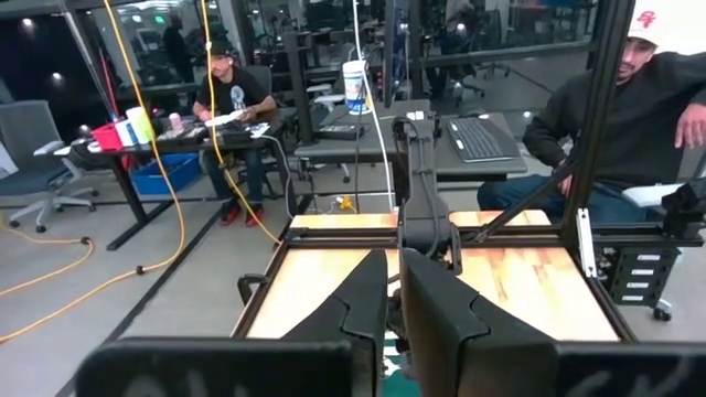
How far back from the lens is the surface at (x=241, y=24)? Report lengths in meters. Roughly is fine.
approximately 3.69 m
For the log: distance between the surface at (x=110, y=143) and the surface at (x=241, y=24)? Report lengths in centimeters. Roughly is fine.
approximately 196 cm
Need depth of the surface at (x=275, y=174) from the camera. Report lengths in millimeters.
approximately 3454 mm
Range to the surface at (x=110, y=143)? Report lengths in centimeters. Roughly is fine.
approximately 247 cm
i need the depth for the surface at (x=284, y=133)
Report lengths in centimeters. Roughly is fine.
approximately 245 cm
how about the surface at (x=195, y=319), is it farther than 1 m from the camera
yes
